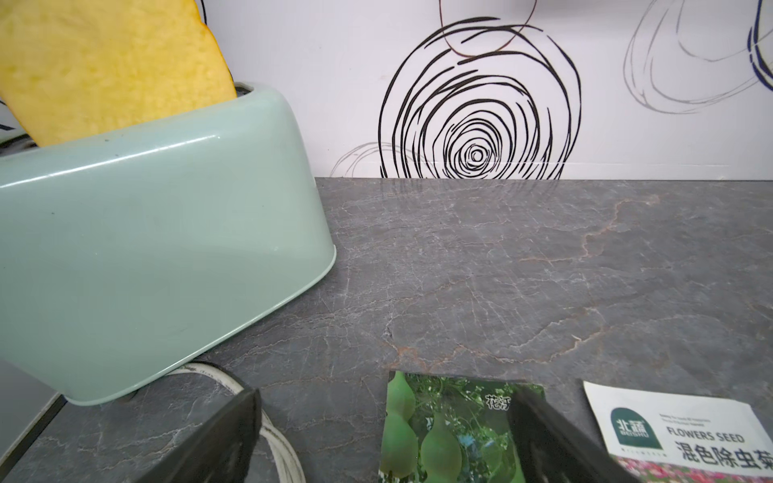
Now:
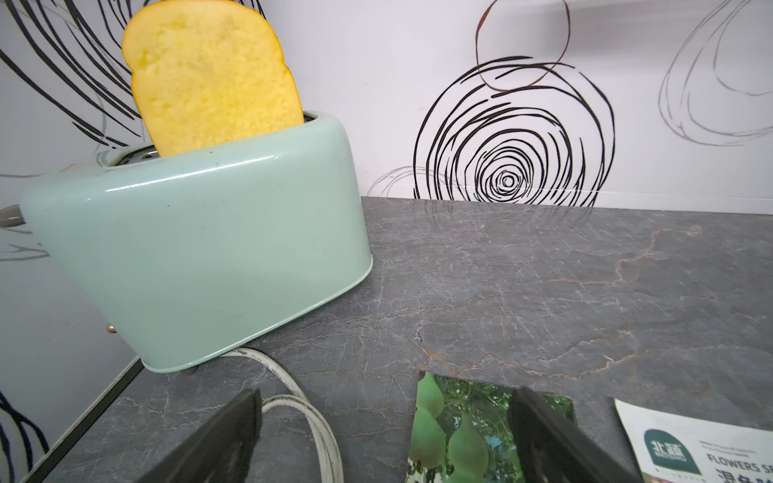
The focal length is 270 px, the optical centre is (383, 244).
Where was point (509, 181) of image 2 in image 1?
[477, 155]
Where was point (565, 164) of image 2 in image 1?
[532, 135]
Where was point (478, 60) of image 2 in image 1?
[443, 22]
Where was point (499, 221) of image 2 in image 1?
[468, 199]
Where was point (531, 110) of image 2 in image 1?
[498, 78]
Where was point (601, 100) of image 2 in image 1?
[568, 66]
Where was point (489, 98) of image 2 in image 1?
[455, 65]
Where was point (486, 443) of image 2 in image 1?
[460, 443]
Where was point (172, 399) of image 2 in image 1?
[107, 432]
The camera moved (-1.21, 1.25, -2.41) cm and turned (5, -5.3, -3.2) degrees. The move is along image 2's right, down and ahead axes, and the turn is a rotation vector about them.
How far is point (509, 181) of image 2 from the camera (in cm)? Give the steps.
In image 1: (477, 155)
Lens distortion: small
With the camera's turn undone = (477, 155) rotated by (-5, 5.3, 3.2) degrees = (508, 184)
Parallax in y = 184 - 181 = 3 px, too small to triangulate
Estimated depth ~ 47.3 cm
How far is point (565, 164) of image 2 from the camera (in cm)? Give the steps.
In image 1: (532, 135)
Lens distortion: small
With the camera's turn undone = (532, 135) rotated by (-5, 5.3, 3.2) degrees = (567, 165)
Parallax in x = 567 - 565 = 2 px, too small to triangulate
Estimated depth ~ 44.4 cm
